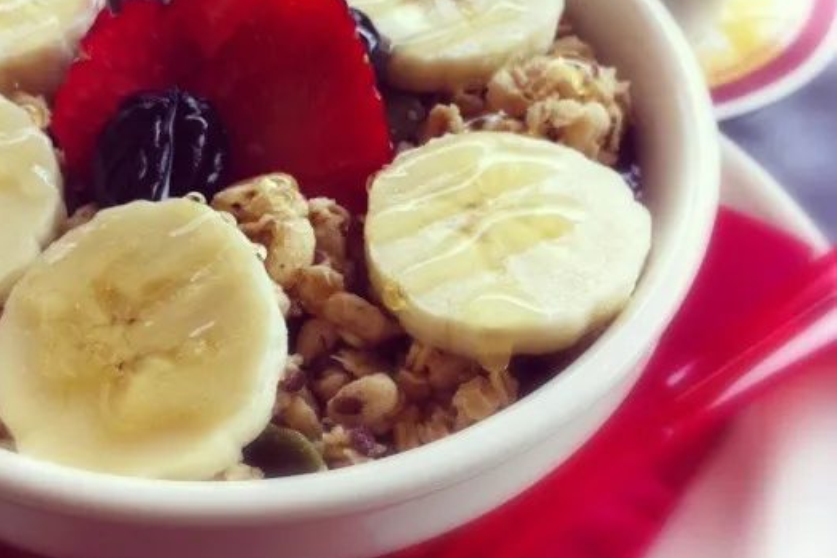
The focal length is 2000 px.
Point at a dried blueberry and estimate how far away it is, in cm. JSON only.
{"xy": [160, 149], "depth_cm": 22.6}
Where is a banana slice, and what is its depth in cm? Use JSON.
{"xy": [141, 344], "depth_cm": 21.9}
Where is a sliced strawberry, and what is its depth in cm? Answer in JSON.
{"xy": [301, 93], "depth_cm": 23.7}
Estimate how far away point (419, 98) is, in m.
0.255
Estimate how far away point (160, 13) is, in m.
0.242
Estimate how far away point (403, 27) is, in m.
0.256
